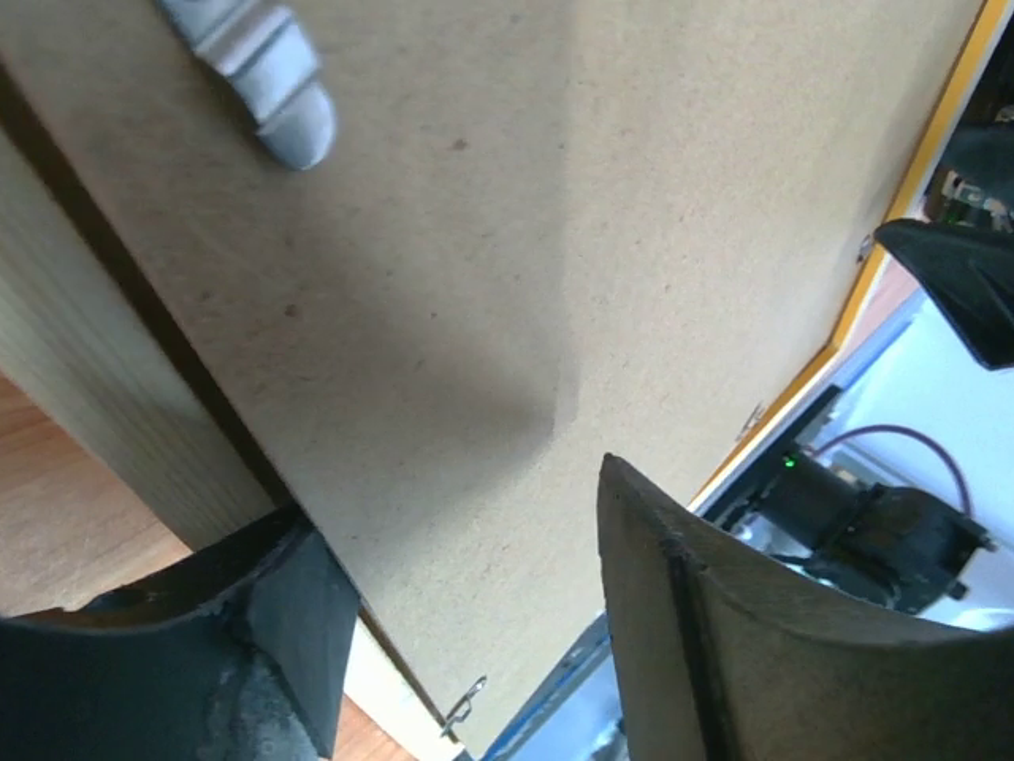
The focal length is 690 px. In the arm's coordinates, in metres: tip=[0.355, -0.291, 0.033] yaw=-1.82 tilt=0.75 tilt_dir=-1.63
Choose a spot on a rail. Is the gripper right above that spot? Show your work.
Rail: at (10, 317)
Spot straight below the gripper: (478, 464)
Gap right in the image ≈ -0.064 m
Gap up in the image ≈ 0.072 m
Image right, in the arm's axes = (cos(yaw), sin(yaw)) = (cos(-1.82), sin(-1.82)) = (-0.247, -0.969)
Image up, in the arm's axes = (-sin(yaw), cos(yaw)) = (0.969, -0.247)
Move = gap right * image right + gap up * image up = -0.064 * (-0.247, -0.969) + 0.072 * (0.969, -0.247) = (0.086, 0.044) m
New position = tip + move = (0.355, -0.291) + (0.086, 0.044) = (0.441, -0.247) m
Distance to move = sqrt(0.086^2 + 0.044^2) = 0.097 m
Lined up (within 0.02 m)? 0.097 >= 0.02, so no
